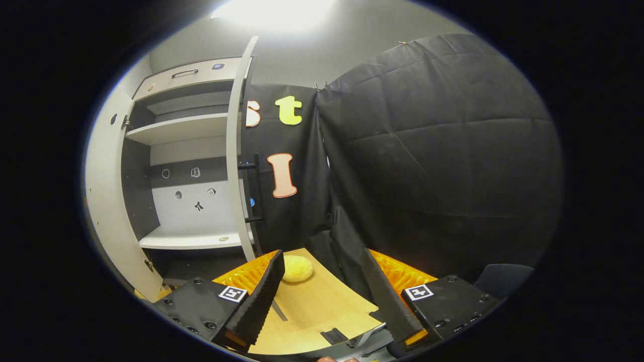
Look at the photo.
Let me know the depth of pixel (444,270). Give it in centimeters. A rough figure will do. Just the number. 45
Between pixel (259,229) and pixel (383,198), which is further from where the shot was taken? pixel (259,229)
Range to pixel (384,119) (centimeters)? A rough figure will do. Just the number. 62
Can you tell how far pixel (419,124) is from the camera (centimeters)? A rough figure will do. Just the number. 49
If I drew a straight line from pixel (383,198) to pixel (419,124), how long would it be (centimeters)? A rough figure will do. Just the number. 41
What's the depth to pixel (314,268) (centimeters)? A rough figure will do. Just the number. 73
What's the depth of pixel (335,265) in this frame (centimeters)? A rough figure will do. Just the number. 103
